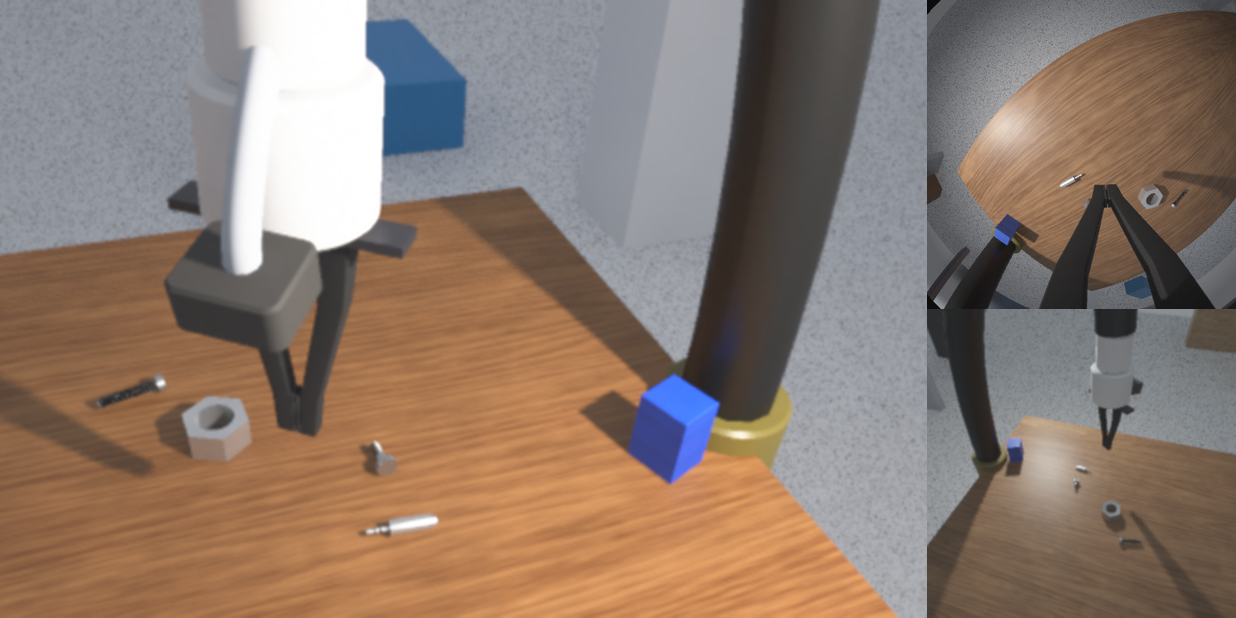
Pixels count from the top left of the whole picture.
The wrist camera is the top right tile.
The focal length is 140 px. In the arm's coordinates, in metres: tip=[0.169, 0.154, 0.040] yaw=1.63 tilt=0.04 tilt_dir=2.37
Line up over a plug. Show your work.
Plug: pixel (1069, 181)
Going straight down, the gripper lands at: (1098, 162)
Offset right in the picture ≈ -0.048 m
Offset up in the picture ≈ -0.028 m
Picture right, in the arm's axes = (cos(yaw), sin(yaw)) = (cos(1.63), sin(1.63)) = (-0.059, 0.998)
Picture up, in the arm's axes = (-sin(yaw), cos(yaw)) = (-0.998, -0.059)
Move = offset right × picture right + offset up × picture up = -0.048 × (-0.059, 0.998) + (-0.028) × (-0.998, -0.059) = (0.031, -0.046) m
Goal = tip + move = (0.169, 0.154) + (0.031, -0.046) = (0.200, 0.108) m
Distance to move = √(0.031² + (-0.046)²) = 0.055 m
Lined up before moving (within 0.02 m)? 0.055 ≥ 0.02, so no
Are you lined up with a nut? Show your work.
Nut: pixel (1152, 199)
Going straight down, the gripper lands at: (1098, 162)
Offset right in the picture ≈ 0.102 m
Offset up in the picture ≈ -0.073 m
Picture right, in the arm's axes = (cos(yaw), sin(yaw)) = (cos(1.63), sin(1.63)) = (-0.059, 0.998)
Picture up, in the arm's axes = (-sin(yaw), cos(yaw)) = (-0.998, -0.059)
Move = offset right × picture right + offset up × picture up = 0.102 × (-0.059, 0.998) + (-0.073) × (-0.998, -0.059) = (0.067, 0.106) m
Goal = tip + move = (0.169, 0.154) + (0.067, 0.106) = (0.236, 0.260) m
Distance to move = √(0.067² + 0.106²) = 0.125 m
Lined up (within 0.02 m)? 0.125 ≥ 0.02, so no
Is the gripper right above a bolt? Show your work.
Bolt: pixel (1178, 198)
Going straight down, the gripper lands at: (1098, 162)
Offset right in the picture ≈ 0.168 m
Offset up in the picture ≈ -0.080 m
Picture right, in the arm's axes = (cos(yaw), sin(yaw)) = (cos(1.63), sin(1.63)) = (-0.059, 0.998)
Picture up, in the arm's axes = (-sin(yaw), cos(yaw)) = (-0.998, -0.059)
Move = offset right × picture right + offset up × picture up = 0.168 × (-0.059, 0.998) + (-0.080) × (-0.998, -0.059) = (0.070, 0.172) m
Goal = tip + move = (0.169, 0.154) + (0.070, 0.172) = (0.239, 0.326) m
Distance to move = √(0.070² + 0.172²) = 0.186 m
Lined up (within 0.02 m)? 0.186 ≥ 0.02, so no
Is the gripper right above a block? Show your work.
Block: pixel (1006, 229)
Going straight down, the gripper lands at: (1098, 162)
Offset right in the picture ≈ -0.185 m
Offset up in the picture ≈ -0.128 m
Picture right, in the arm's axes = (cos(yaw), sin(yaw)) = (cos(1.63), sin(1.63)) = (-0.059, 0.998)
Picture up, in the arm's axes = (-sin(yaw), cos(yaw)) = (-0.998, -0.059)
Move = offset right × picture right + offset up × picture up = -0.185 × (-0.059, 0.998) + (-0.128) × (-0.998, -0.059) = (0.139, -0.177) m
Goal = tip + move = (0.169, 0.154) + (0.139, -0.177) = (0.308, -0.023) m
Distance to move = √(0.139² + (-0.177)²) = 0.225 m
Lined up (within 0.02 m)? 0.225 ≥ 0.02, so no
